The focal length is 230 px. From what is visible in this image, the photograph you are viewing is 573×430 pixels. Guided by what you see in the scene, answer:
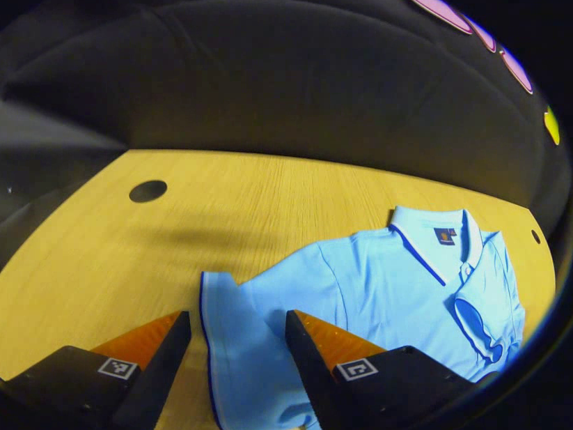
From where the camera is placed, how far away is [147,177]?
25.7 cm

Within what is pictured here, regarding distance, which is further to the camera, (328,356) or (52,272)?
(52,272)

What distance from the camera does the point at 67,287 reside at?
0.114 metres

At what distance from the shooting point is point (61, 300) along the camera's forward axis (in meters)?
0.102

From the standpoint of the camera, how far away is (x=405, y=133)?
25.7 cm

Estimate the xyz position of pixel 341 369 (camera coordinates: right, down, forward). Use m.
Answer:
(0.026, 0.067, 0.066)

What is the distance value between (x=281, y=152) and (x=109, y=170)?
10.92 inches

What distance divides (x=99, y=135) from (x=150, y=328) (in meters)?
0.365

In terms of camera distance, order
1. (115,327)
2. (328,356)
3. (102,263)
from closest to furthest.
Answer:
1. (328,356)
2. (115,327)
3. (102,263)

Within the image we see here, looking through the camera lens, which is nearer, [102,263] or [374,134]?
[102,263]

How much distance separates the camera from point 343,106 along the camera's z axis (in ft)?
0.773

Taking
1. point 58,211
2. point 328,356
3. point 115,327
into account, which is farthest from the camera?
point 58,211

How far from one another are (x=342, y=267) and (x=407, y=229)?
9.6 cm

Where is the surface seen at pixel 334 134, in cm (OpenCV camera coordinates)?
(6.8, -11.9, 27.6)

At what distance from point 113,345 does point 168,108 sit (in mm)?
298

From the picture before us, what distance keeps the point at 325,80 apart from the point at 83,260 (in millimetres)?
332

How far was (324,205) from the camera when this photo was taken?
251mm

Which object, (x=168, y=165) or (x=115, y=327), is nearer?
(x=115, y=327)

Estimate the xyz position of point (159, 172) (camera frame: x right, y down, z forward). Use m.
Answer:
(-0.173, -0.069, 0.268)

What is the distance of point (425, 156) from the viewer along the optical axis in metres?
0.286

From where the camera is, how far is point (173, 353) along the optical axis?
0.277 feet

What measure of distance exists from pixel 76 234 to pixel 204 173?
0.186 metres

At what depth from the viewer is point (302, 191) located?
26.8 centimetres
